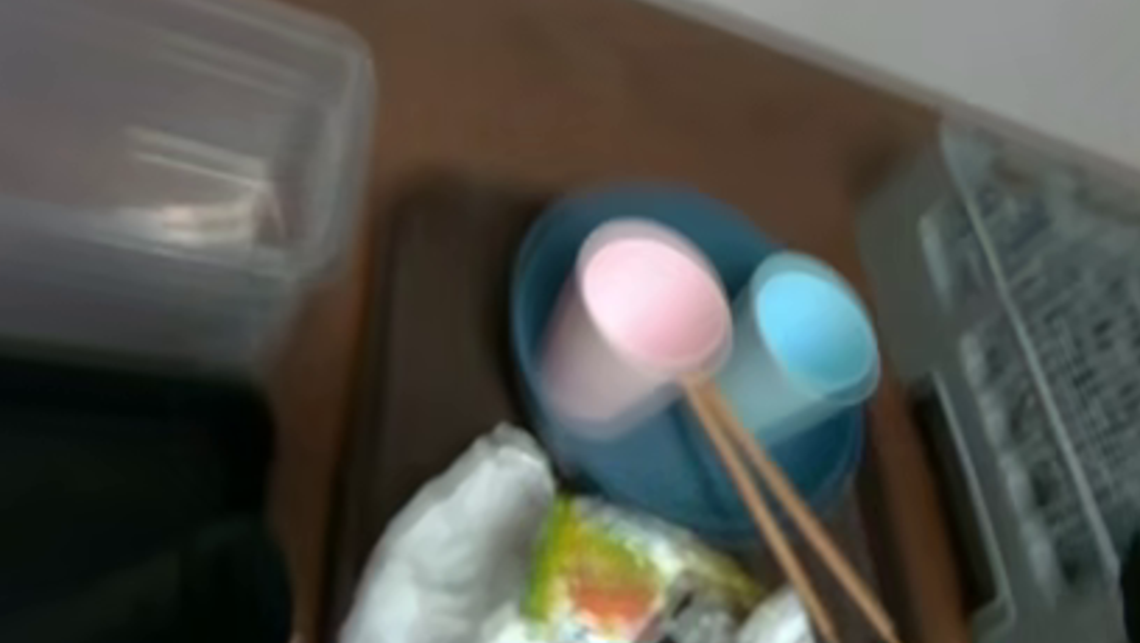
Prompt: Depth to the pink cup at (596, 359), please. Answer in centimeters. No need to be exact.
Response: 40 centimeters.

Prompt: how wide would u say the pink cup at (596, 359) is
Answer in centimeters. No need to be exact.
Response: About 8 centimeters.

